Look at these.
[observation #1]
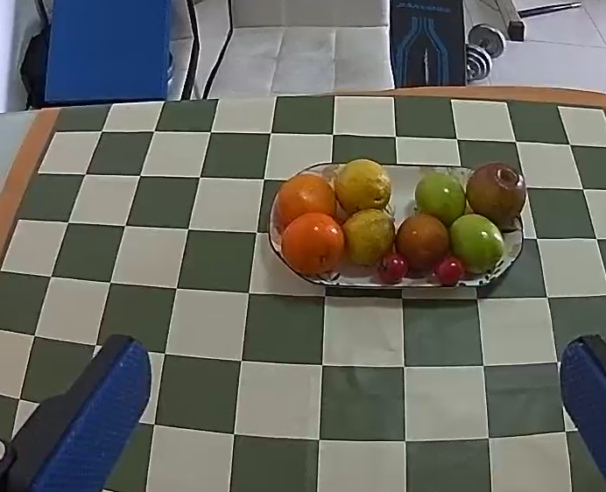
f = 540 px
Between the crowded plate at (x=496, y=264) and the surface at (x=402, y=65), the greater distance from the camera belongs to the surface at (x=402, y=65).
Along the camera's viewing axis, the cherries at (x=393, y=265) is 0.520 meters out.
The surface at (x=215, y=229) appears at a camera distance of 0.605 meters.
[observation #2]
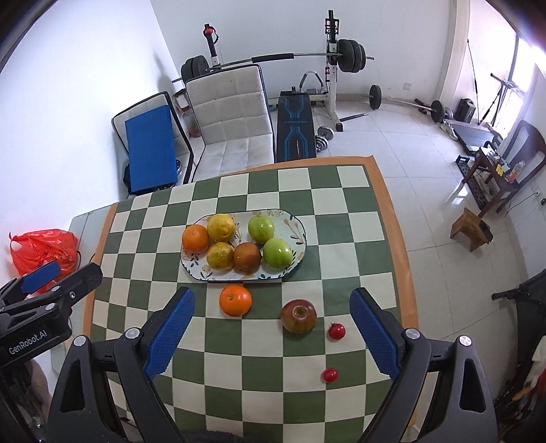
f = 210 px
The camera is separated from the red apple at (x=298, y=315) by 0.327 meters.
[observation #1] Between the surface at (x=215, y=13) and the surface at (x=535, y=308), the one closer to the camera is the surface at (x=535, y=308).
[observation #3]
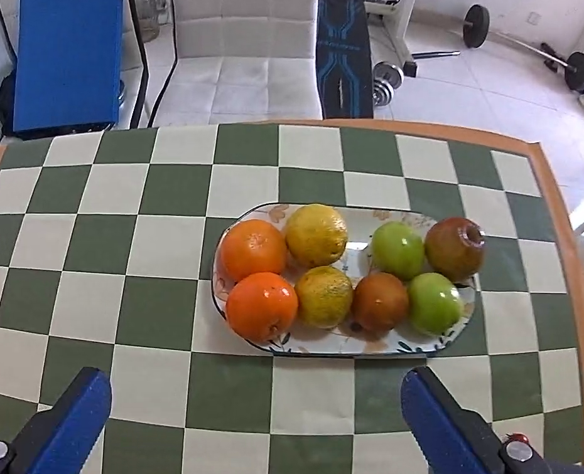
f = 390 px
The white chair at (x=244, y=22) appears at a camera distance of 0.934 meters.
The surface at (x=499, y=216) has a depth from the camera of 0.464 meters.
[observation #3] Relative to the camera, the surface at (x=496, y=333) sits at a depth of 0.387 meters.
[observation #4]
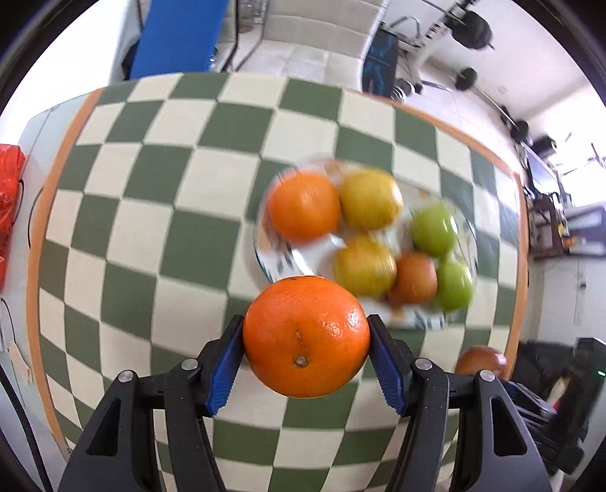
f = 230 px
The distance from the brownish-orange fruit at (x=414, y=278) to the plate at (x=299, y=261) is 0.111 meters.
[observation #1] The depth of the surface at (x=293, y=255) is 0.515 meters.
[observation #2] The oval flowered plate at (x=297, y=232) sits 0.437 meters from the camera.
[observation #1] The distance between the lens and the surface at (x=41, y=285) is 0.574 meters.
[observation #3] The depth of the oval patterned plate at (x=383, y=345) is 0.350 meters.
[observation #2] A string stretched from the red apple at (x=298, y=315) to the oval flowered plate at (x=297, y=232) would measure 0.176 meters.
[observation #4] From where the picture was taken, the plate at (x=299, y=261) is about 0.226 meters away.
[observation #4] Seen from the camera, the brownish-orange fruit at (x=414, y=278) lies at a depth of 0.195 meters.
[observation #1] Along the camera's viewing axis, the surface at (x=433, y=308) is 0.542 meters out.
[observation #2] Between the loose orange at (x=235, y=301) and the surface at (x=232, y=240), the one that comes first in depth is the loose orange at (x=235, y=301).
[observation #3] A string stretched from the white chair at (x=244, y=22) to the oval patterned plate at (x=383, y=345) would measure 0.929 meters.
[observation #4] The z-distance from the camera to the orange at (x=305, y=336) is 0.085 meters.
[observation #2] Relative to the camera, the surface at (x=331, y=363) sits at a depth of 0.325 meters.
